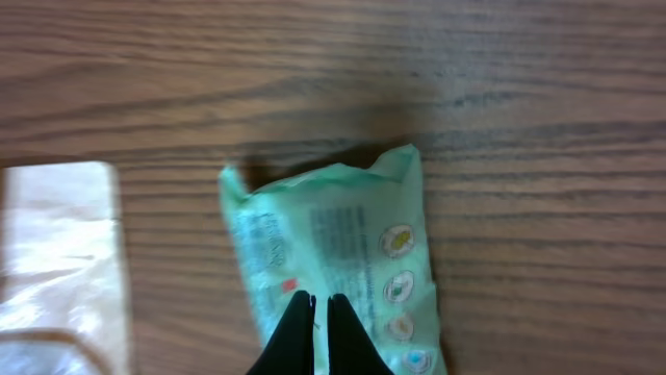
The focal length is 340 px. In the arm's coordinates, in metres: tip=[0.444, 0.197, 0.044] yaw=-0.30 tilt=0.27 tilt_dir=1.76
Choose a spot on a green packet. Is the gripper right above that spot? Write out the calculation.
Green packet: pixel (327, 227)
Going straight down, the gripper lands at: (342, 260)
Offset right in the image ~ -0.005 m
Offset up in the image ~ 0.013 m
Image right, in the arm's axes = (cos(yaw), sin(yaw)) = (cos(-0.30), sin(-0.30)) = (0.955, -0.296)
Image up, in the arm's axes = (-sin(yaw), cos(yaw)) = (0.296, 0.955)
Move = offset right * image right + offset up * image up = -0.005 * (0.955, -0.296) + 0.013 * (0.296, 0.955) = (-0.001, 0.014) m
Goal = tip + move = (0.444, 0.197) + (-0.001, 0.014) = (0.443, 0.211) m
Length of the move = sqrt((-0.001)**2 + 0.014**2) = 0.014 m
Lined up (within 0.02 m)? 0.014 < 0.02, so yes
